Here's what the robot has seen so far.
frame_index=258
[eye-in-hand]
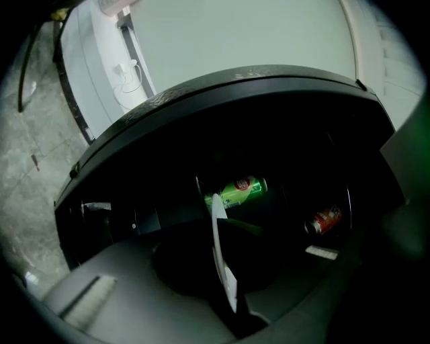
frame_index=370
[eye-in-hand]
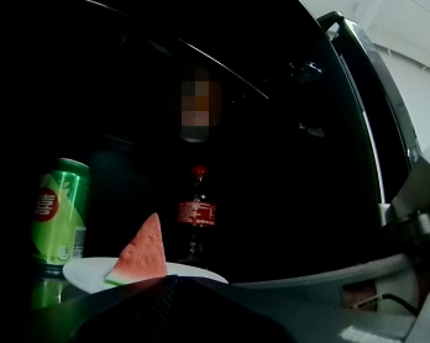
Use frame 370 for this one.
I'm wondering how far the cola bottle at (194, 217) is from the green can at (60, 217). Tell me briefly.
About 156 mm.
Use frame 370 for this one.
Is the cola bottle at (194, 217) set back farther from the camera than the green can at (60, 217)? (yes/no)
yes
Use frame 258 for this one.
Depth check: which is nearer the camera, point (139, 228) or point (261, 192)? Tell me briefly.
Closer: point (261, 192)
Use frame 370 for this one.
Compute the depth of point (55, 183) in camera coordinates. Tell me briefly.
Depth: 139 mm.
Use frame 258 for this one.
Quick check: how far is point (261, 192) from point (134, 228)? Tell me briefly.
It comes to 491 mm.
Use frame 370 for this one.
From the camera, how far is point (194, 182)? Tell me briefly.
About 268 mm.
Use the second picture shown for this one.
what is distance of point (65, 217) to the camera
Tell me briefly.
The camera is 138 mm from point (65, 217).
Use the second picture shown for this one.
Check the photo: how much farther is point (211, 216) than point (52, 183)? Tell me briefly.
I'd say 109 mm.
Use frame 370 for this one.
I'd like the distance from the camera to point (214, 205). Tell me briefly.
Approximately 265 mm.
